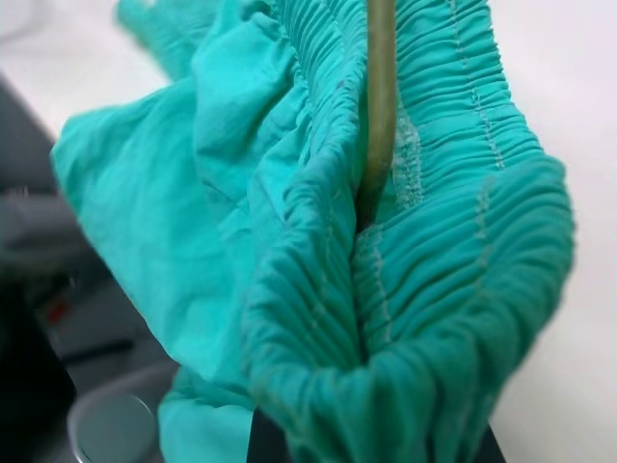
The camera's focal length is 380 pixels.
[request] Can you tell how far point (488, 292) is from the camera, in mm? Digits only.
[reply] 73
[request] Please compare the bunched elastic @ (386, 318) and point (142, 231) and say which is nearer to the camera.
[reply] bunched elastic @ (386, 318)
[request] How far does the camera sit from point (567, 343), in mm? Digits only.
[reply] 201
[request] how far between point (568, 307) and point (567, 343)
Report lengths in mm. Digits only.
[reply] 20
[request] Let me know the depth of point (453, 219). Report lengths in mm. Digits only.
[reply] 86
